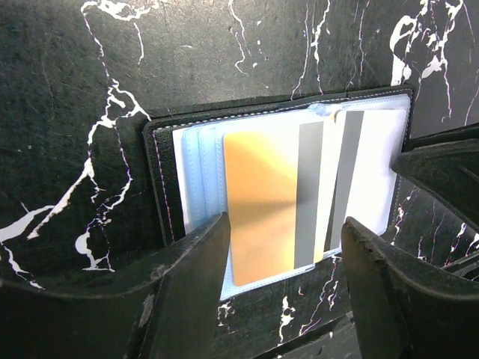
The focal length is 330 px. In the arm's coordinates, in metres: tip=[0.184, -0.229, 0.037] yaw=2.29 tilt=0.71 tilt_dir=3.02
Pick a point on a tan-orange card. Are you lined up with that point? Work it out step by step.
Tan-orange card: pixel (260, 202)
Spot straight below the gripper: (269, 210)
Error right in the image ≈ -0.004 m
Error up in the image ≈ 0.006 m
Image right, in the arm's axes = (cos(yaw), sin(yaw)) = (cos(2.29), sin(2.29)) = (-0.659, 0.752)
Image up, in the arm's axes = (-sin(yaw), cos(yaw)) = (-0.752, -0.659)
Move = error right * image right + error up * image up = -0.004 * (-0.659, 0.752) + 0.006 * (-0.752, -0.659) = (-0.002, -0.007) m
Goal = tip + move = (0.184, -0.229) + (-0.002, -0.007) = (0.182, -0.236) m
Length of the move = sqrt((-0.002)^2 + (-0.007)^2) = 0.007 m
Lined up (within 0.02 m)? 0.007 < 0.02, so yes
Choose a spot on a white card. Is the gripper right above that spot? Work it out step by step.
White card: pixel (376, 172)
Spot straight below the gripper: (269, 210)
Error right in the image ≈ 0.076 m
Error up in the image ≈ 0.003 m
Image right, in the arm's axes = (cos(yaw), sin(yaw)) = (cos(2.29), sin(2.29)) = (-0.659, 0.752)
Image up, in the arm's axes = (-sin(yaw), cos(yaw)) = (-0.752, -0.659)
Move = error right * image right + error up * image up = 0.076 * (-0.659, 0.752) + 0.003 * (-0.752, -0.659) = (-0.052, 0.055) m
Goal = tip + move = (0.184, -0.229) + (-0.052, 0.055) = (0.132, -0.174) m
Length of the move = sqrt((-0.052)^2 + 0.055^2) = 0.076 m
Lined up (within 0.02 m)? 0.076 >= 0.02, so no
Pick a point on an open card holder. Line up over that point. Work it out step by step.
Open card holder: pixel (159, 187)
Spot straight below the gripper: (269, 210)
Error right in the image ≈ -0.047 m
Error up in the image ≈ 0.022 m
Image right, in the arm's axes = (cos(yaw), sin(yaw)) = (cos(2.29), sin(2.29)) = (-0.659, 0.752)
Image up, in the arm's axes = (-sin(yaw), cos(yaw)) = (-0.752, -0.659)
Move = error right * image right + error up * image up = -0.047 * (-0.659, 0.752) + 0.022 * (-0.752, -0.659) = (0.014, -0.050) m
Goal = tip + move = (0.184, -0.229) + (0.014, -0.050) = (0.198, -0.279) m
Length of the move = sqrt(0.014^2 + (-0.050)^2) = 0.052 m
Lined up already (within 0.02 m)? 0.052 >= 0.02, so no
